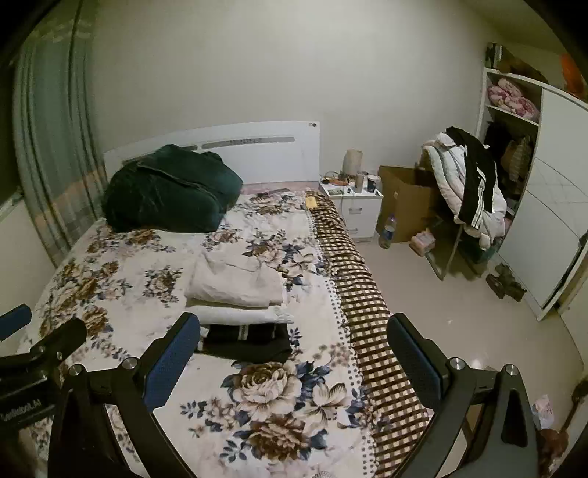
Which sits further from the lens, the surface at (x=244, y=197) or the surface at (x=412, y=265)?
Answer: The surface at (x=412, y=265).
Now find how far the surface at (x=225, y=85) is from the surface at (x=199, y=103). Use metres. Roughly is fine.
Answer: Around 0.2m.
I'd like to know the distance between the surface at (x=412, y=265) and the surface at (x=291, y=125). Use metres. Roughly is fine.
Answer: Around 1.4m.
